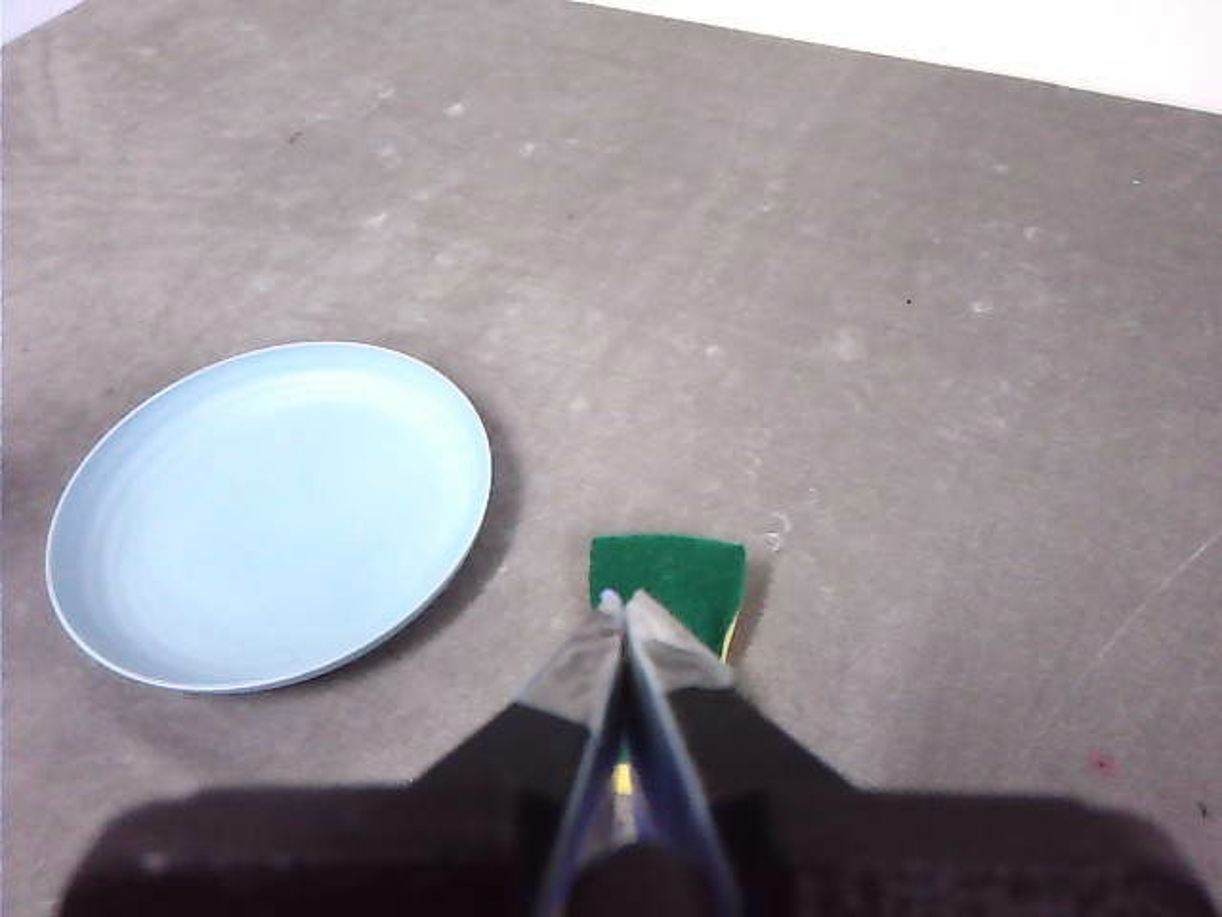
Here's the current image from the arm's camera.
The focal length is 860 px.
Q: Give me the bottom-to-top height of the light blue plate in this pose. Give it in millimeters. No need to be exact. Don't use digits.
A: Nineteen millimetres.
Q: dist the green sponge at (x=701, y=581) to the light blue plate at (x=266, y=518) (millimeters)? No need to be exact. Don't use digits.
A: Two hundred eighteen millimetres.
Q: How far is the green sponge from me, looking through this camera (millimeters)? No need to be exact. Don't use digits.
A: Three hundred fifty-eight millimetres.
